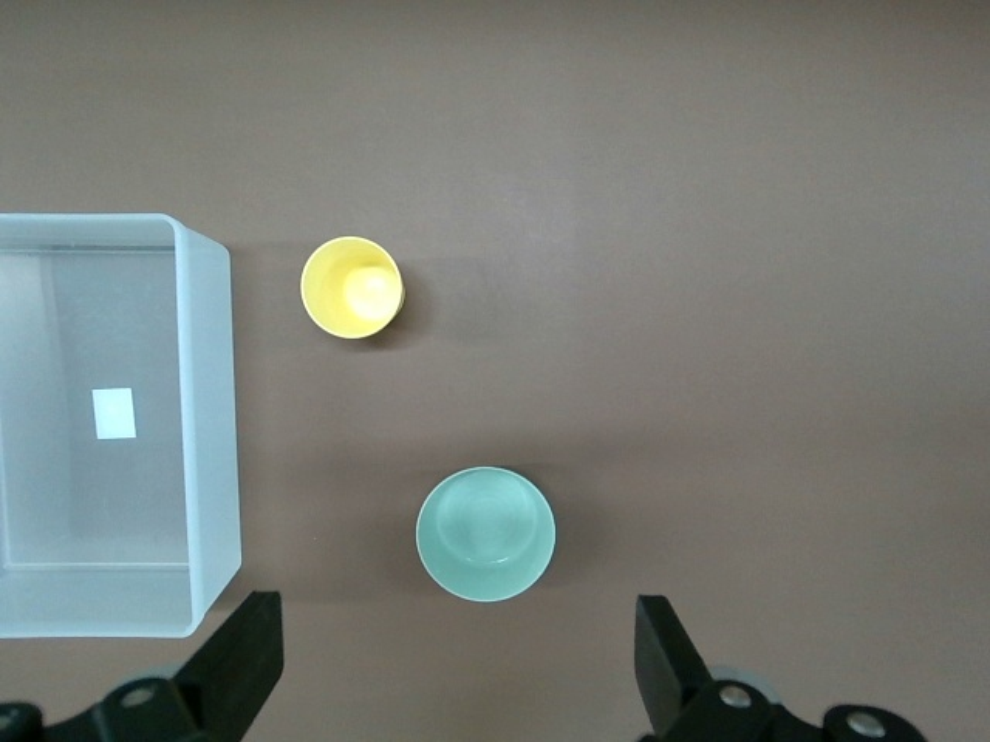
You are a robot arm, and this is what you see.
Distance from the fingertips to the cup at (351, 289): 41 centimeters.
